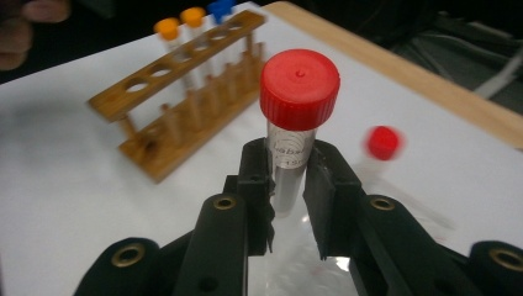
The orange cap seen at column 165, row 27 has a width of 0.8 inches.
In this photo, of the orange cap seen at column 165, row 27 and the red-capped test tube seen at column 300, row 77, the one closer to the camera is the red-capped test tube.
